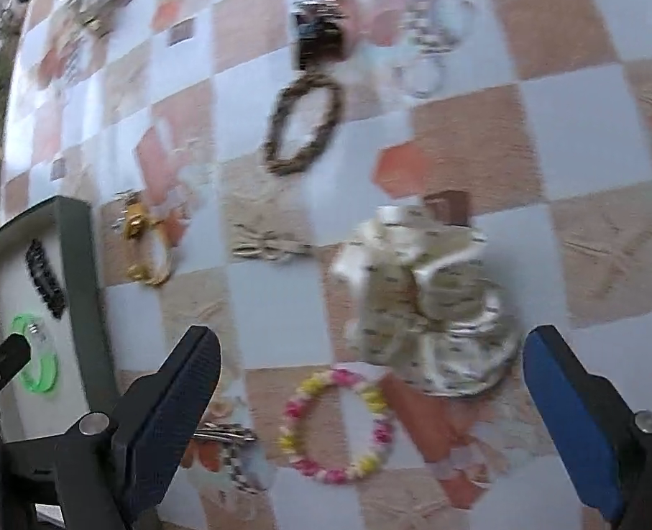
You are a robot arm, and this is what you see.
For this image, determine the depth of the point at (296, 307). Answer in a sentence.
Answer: Its depth is about 25.9cm.
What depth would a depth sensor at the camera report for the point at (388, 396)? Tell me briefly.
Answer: Estimated at 23.6cm.
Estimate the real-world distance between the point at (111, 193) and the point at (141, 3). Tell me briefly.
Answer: Roughly 17.7cm.
